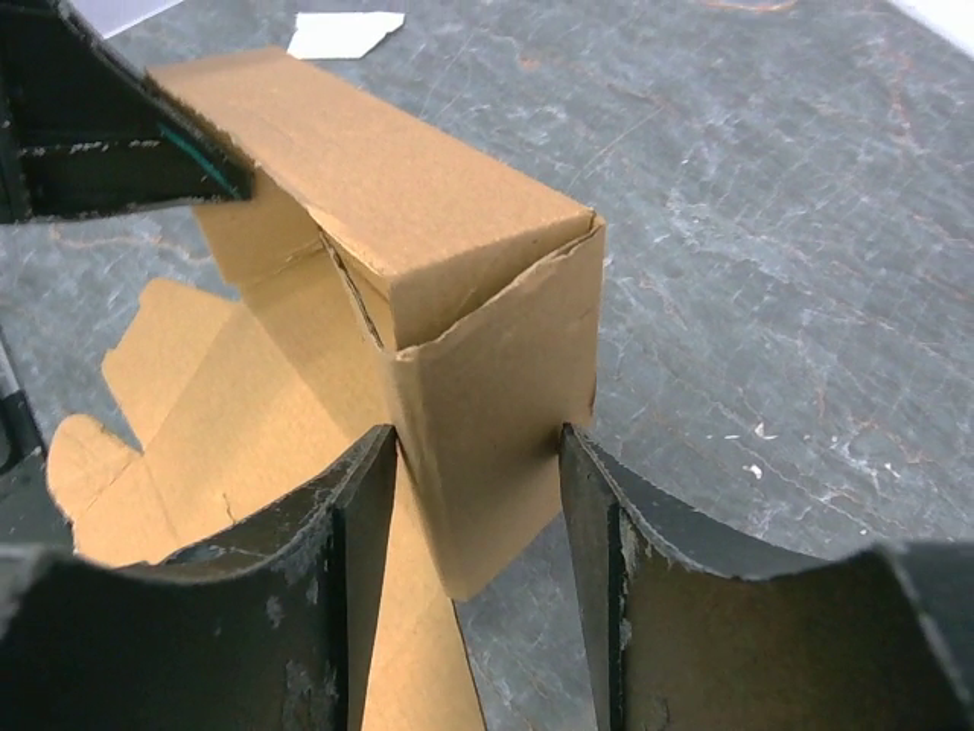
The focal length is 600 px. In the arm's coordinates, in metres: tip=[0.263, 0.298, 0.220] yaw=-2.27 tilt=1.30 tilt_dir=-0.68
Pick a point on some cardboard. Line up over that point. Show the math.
Cardboard: pixel (417, 282)
Spot straight below the gripper: (475, 439)
Offset right in the image ≈ -0.008 m
Offset up in the image ≈ 0.021 m
Image right, in the arm's axes = (cos(yaw), sin(yaw)) = (cos(-2.27), sin(-2.27)) = (-0.644, -0.765)
Image up, in the arm's axes = (-sin(yaw), cos(yaw)) = (0.765, -0.644)
Move = offset right × image right + offset up × image up = -0.008 × (-0.644, -0.765) + 0.021 × (0.765, -0.644) = (0.021, -0.007) m
Goal = tip + move = (0.263, 0.298) + (0.021, -0.007) = (0.284, 0.291) m
Length of the move = √(0.021² + (-0.007)²) = 0.022 m
Already lined up (within 0.02 m)? 0.022 ≥ 0.02, so no
